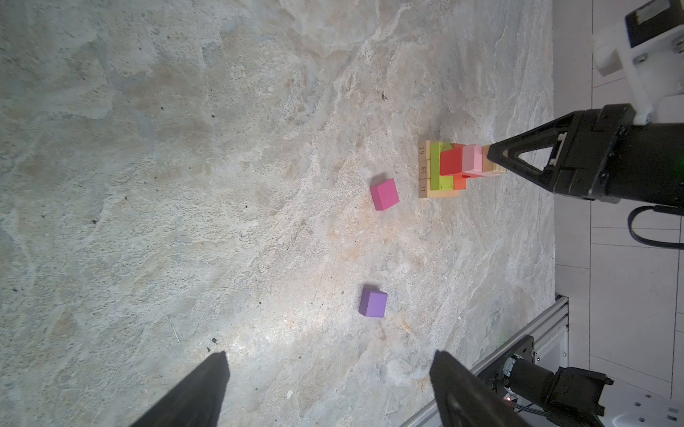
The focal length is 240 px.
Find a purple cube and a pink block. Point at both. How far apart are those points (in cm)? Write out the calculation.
Purple cube: at (374, 298), depth ≈ 29.5 cm
Pink block: at (383, 191), depth ≈ 29.5 cm
Gap in the image plane ≈ 12.4 cm
Depth gap = 29.5 − 29.5 = 0.0 cm
Distance = √(gap in the image plane² + depth gap²) = √(12.4² + 0.0²) = 12.4 cm
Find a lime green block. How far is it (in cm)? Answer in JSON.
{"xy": [440, 183], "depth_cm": 32.5}
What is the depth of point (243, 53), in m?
0.224
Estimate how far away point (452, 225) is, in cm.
38.8
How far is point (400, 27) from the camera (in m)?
0.315
